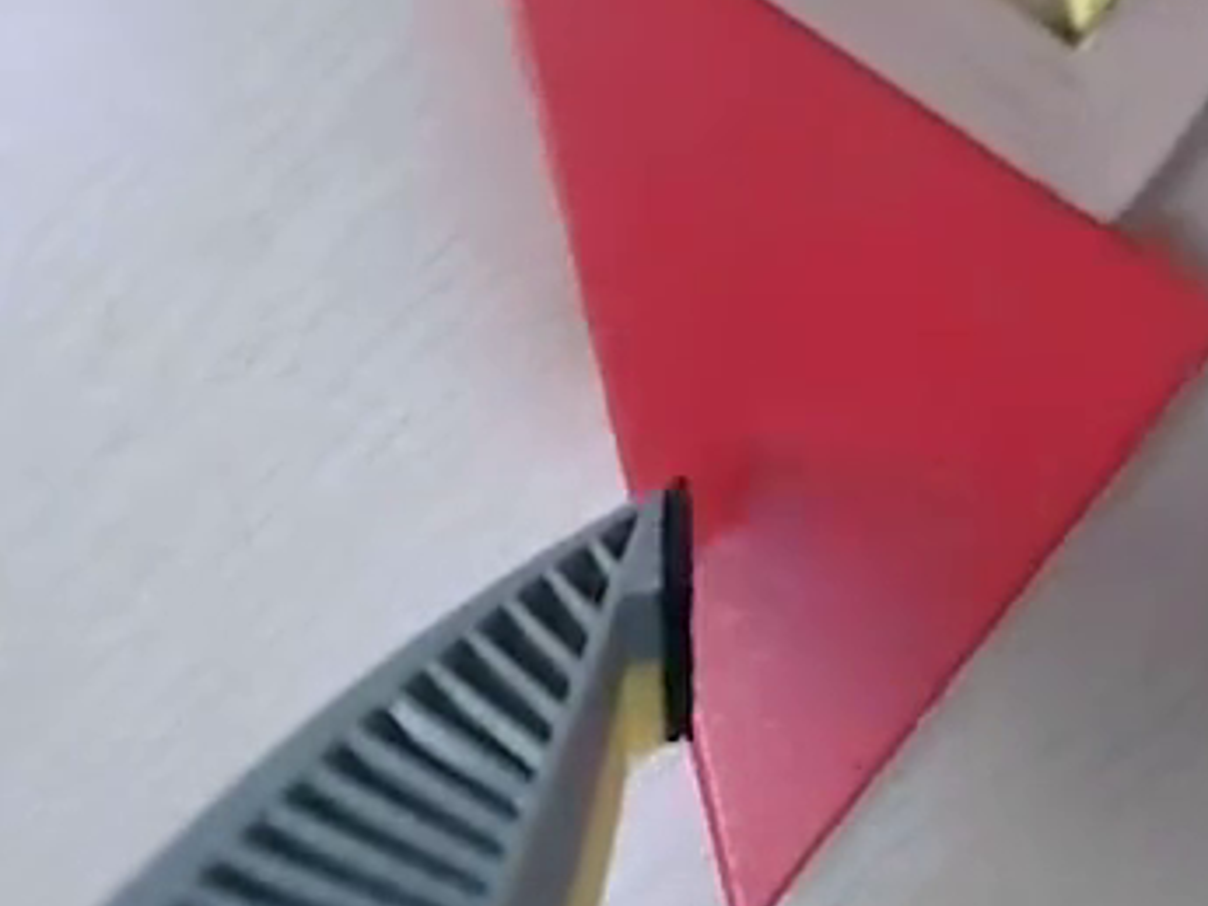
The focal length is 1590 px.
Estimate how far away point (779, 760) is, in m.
0.137
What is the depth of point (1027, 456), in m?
0.129
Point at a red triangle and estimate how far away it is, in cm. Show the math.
Position in the image: (807, 323)
Opposite edges: (600, 375), (1168, 238)
Size in the image = √((1168 - 600)² + (375 - 238)²) = 584 px
Physical size ≈ 4.7 cm
Distance = focal length · physical size / size in the image = 1590 · 4.7 / 584 = 12.8 cm
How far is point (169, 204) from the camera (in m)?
0.132
